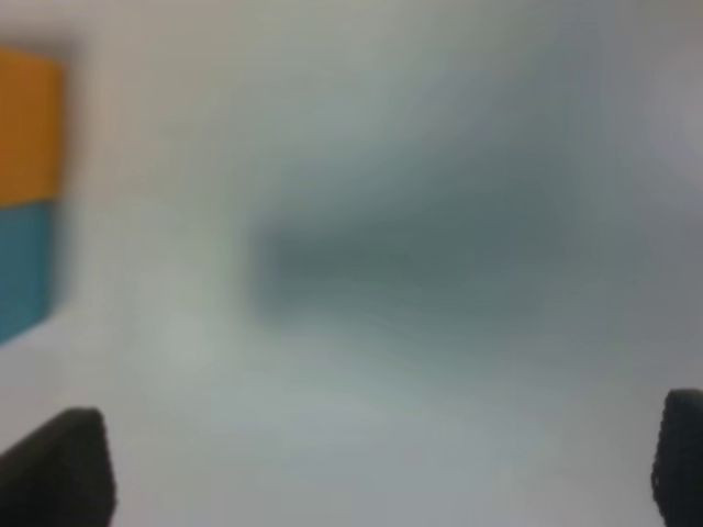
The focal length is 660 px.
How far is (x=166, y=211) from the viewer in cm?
18.0

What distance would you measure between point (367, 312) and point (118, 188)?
7.6cm

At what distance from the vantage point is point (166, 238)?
0.586 feet

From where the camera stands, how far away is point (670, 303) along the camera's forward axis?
0.18 metres

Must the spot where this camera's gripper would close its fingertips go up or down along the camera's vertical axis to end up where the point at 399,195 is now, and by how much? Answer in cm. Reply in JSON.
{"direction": "up", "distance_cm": 5.0}

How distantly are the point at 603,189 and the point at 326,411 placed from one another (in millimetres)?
96

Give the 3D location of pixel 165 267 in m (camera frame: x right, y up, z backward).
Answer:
(-0.050, 0.000, -0.180)

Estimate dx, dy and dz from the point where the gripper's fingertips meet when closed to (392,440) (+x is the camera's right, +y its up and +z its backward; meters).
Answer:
(0.008, -0.018, -0.068)

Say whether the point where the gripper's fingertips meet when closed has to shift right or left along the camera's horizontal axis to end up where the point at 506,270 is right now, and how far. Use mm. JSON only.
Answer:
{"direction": "right", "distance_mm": 38}

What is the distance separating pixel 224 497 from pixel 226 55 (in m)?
0.12

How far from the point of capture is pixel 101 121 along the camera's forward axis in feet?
0.59

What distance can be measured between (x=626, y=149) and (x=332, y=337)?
92mm

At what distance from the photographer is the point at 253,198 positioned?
17.8 cm

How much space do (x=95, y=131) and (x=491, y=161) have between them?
0.11 meters

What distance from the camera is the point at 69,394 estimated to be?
0.19 meters

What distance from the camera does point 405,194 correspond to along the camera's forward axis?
6.93 inches

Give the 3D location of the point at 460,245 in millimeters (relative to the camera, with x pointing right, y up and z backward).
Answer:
(30, 6, -177)

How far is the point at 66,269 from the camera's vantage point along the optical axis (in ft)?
0.61

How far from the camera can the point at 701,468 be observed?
10.4 cm

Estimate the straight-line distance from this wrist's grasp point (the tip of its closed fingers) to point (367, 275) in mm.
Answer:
66

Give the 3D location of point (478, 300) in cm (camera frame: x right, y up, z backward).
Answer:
(3.5, -0.9, -18.0)

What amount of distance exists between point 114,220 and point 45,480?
9.8 cm
